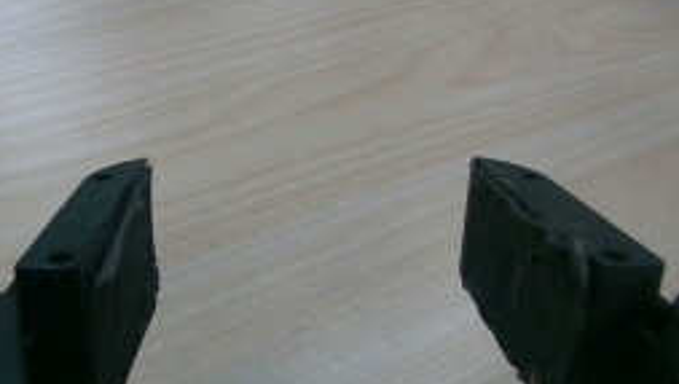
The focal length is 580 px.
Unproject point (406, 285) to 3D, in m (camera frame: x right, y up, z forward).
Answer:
(0.016, -0.023, 0.150)

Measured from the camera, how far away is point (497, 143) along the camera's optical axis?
19.6cm

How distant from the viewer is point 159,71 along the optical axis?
0.651 feet

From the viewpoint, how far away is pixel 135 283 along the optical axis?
8.5 centimetres

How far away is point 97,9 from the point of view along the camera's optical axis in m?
0.223

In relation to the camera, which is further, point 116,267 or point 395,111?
point 395,111

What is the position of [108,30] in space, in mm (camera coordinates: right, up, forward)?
(-89, 62, 212)

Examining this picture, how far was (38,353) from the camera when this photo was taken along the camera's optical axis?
67mm

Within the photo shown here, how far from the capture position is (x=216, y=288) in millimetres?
140

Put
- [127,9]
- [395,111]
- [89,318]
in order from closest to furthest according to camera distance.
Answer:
[89,318] → [395,111] → [127,9]

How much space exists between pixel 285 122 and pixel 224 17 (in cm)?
7.0

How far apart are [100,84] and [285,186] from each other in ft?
0.254

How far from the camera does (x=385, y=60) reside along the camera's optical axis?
8.75 inches

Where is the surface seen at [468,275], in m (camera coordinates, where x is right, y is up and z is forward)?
(0.022, -0.014, 0.106)

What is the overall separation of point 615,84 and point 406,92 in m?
0.082

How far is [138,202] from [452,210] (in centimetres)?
10.4

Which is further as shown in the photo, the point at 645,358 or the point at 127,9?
the point at 127,9

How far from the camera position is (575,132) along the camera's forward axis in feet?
0.673

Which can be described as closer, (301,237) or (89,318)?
(89,318)

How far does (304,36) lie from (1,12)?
0.122 m

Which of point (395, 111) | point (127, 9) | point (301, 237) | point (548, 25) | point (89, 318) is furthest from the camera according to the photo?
point (548, 25)

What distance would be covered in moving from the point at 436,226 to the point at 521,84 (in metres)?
0.085

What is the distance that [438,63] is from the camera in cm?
22.5
